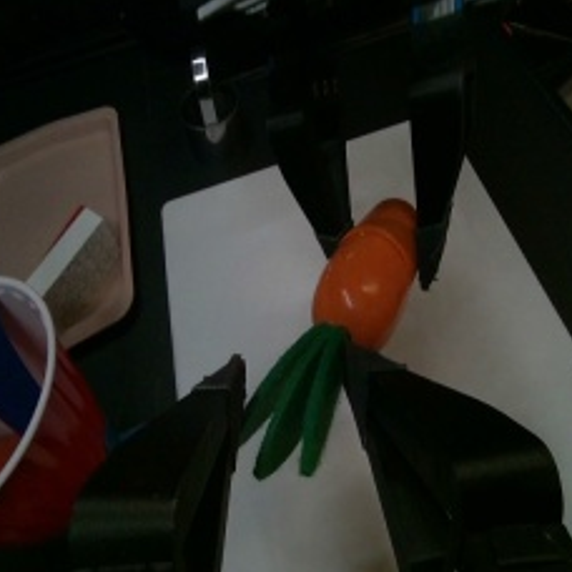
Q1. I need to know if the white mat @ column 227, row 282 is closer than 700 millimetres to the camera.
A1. yes

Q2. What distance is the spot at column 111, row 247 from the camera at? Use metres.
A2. 0.324 metres

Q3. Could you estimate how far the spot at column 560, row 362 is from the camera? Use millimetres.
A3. 264 millimetres

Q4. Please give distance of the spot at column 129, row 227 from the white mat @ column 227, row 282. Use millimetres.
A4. 100 millimetres

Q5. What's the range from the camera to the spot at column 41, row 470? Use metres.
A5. 0.173 metres

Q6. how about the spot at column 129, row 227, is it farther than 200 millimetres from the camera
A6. yes

